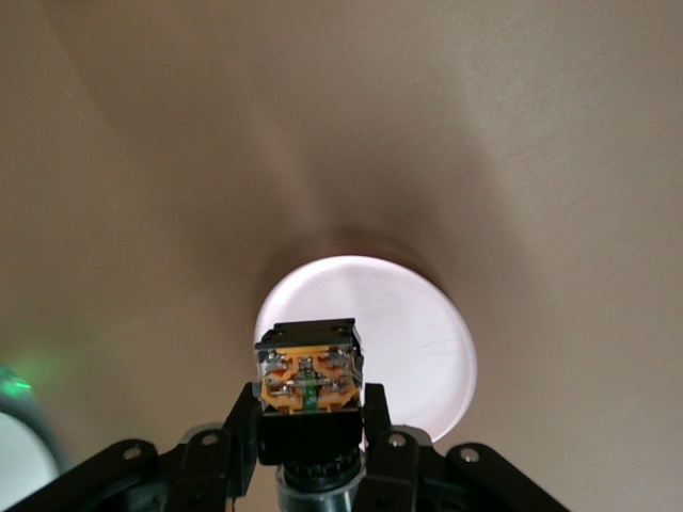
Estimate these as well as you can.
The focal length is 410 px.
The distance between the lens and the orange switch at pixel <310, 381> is 136 mm.
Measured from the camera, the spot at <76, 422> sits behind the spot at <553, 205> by 192 mm.
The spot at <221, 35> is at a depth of 318 mm.
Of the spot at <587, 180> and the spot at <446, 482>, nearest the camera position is the spot at <446, 482>.
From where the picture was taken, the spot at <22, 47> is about 365 mm away.
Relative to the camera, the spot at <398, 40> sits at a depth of 286 mm.
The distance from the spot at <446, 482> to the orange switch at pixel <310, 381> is 51 mm.
